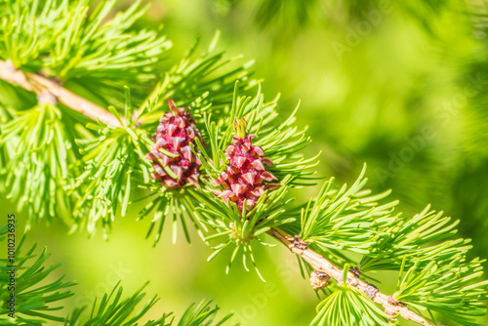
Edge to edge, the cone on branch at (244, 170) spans sixteen millimetres.
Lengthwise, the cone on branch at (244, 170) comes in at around twenty-five millimetres.
